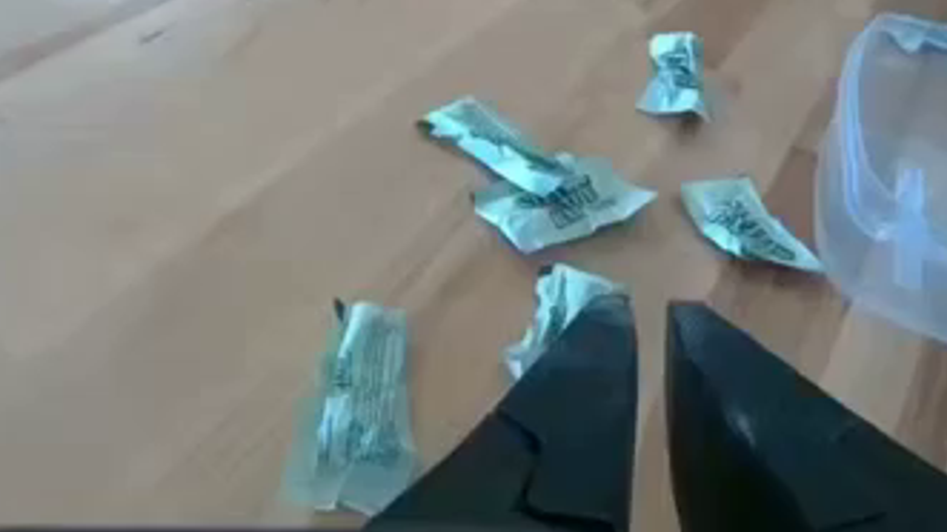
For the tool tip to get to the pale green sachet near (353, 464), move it 6.4cm to the left, 8.5cm down and 9.2cm forward.
